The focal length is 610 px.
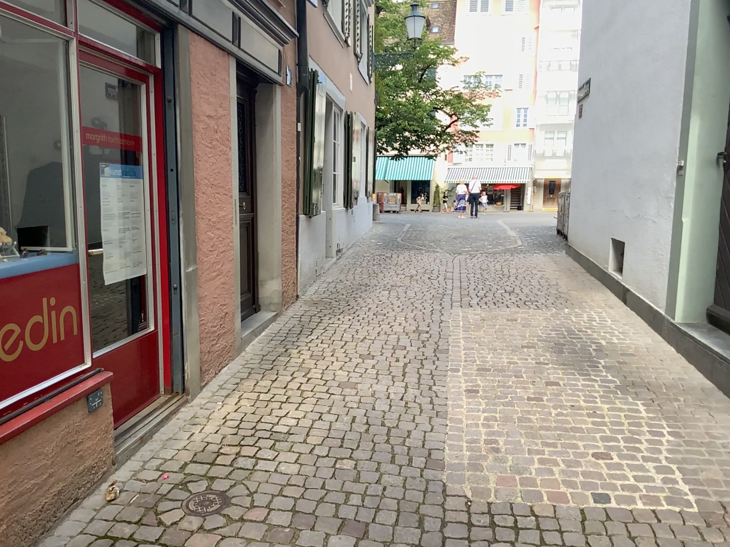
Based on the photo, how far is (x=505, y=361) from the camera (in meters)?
4.35

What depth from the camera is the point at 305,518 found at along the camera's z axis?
2432mm

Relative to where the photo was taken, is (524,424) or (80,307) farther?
(524,424)

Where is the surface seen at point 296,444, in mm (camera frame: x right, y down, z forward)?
(-316, 865, 3072)

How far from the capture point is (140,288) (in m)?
3.49

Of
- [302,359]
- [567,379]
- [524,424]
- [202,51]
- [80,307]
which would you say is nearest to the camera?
[80,307]

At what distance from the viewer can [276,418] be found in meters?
3.37

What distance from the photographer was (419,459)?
9.75 feet

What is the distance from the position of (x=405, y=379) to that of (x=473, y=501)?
1.45m

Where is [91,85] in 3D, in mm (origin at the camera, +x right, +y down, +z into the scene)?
(-1529, -1076, 3463)

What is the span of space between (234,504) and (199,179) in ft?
6.47

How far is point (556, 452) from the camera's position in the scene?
9.85ft

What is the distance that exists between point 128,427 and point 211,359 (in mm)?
863

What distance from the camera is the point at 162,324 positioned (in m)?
3.48

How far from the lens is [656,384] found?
12.8ft

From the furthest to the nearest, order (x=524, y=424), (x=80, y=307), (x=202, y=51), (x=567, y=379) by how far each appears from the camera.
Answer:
(x=567, y=379)
(x=202, y=51)
(x=524, y=424)
(x=80, y=307)

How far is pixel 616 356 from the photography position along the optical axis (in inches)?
177

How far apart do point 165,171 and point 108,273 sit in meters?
0.73

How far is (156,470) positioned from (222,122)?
7.20 ft

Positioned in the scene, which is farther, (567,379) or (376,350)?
(376,350)

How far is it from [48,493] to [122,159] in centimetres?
160

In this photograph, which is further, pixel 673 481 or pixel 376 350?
pixel 376 350

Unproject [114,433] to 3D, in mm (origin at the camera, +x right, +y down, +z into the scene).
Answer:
(-1136, 740, 2814)
